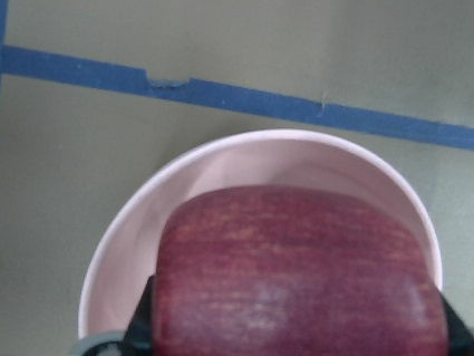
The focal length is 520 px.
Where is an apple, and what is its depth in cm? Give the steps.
Location: (299, 323)
Opposite edges: (153, 315), (443, 315)
Size in the image = 443 - 153 = 290 px
True size ~ 6.6 cm
Distance = focal length * true size / size in the image = 520 * 6.6 / 290 = 11.8 cm
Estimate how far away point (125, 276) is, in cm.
18.9
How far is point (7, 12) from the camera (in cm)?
18.0
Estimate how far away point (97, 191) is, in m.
0.20
